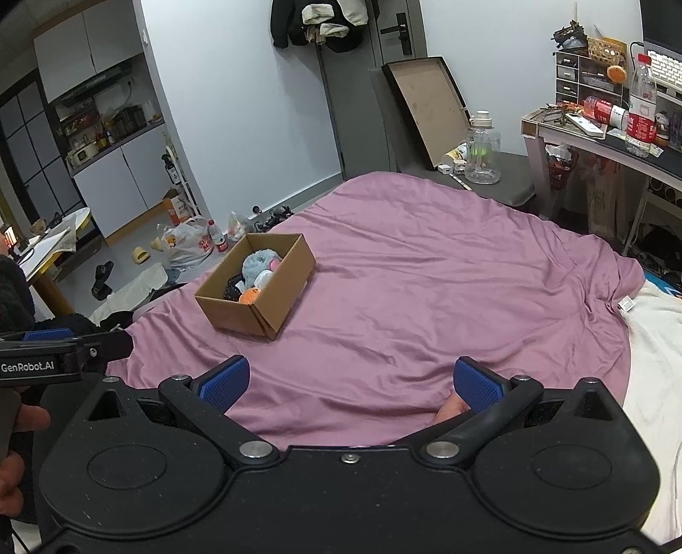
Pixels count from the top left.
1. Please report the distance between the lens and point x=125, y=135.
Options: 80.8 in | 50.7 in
80.8 in
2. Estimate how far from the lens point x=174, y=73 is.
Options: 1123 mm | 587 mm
1123 mm
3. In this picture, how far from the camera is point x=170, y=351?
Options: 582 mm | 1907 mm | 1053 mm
582 mm
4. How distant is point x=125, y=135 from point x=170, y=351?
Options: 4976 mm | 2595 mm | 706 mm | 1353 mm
2595 mm
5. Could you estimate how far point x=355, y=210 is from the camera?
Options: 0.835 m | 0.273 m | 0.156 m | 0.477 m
0.835 m
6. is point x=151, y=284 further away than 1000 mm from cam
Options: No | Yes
Yes
